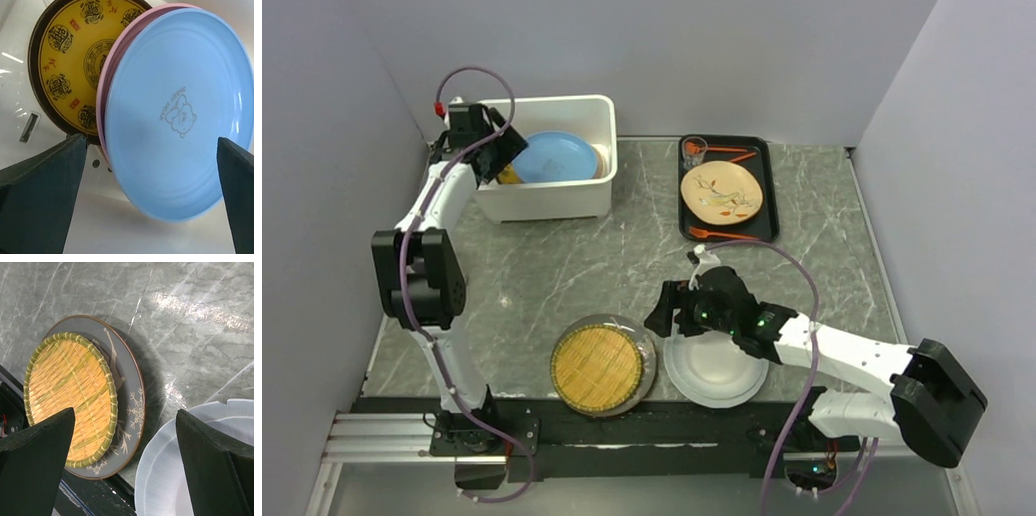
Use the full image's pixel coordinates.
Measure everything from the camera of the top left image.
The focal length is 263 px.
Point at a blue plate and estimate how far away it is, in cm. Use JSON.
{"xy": [180, 115], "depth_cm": 25.4}
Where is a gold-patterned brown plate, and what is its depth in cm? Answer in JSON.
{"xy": [71, 49], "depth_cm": 24.4}
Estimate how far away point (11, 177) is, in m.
0.09
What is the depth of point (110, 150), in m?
0.20
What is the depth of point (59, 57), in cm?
23.7
